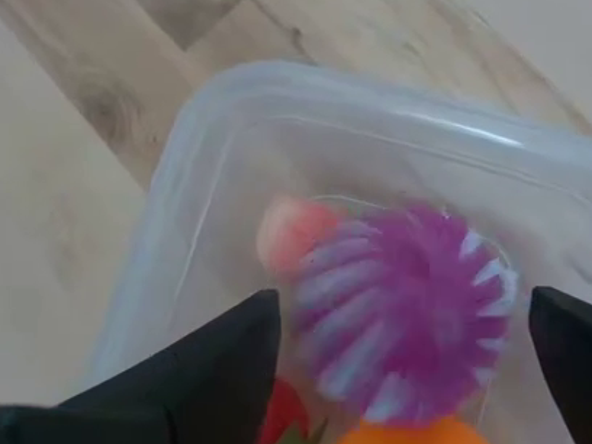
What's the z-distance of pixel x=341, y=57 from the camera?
0.17 meters
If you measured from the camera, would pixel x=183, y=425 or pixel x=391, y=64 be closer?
Pixel x=183, y=425
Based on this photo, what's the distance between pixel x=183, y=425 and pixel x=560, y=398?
0.07 meters
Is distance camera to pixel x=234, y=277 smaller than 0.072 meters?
No
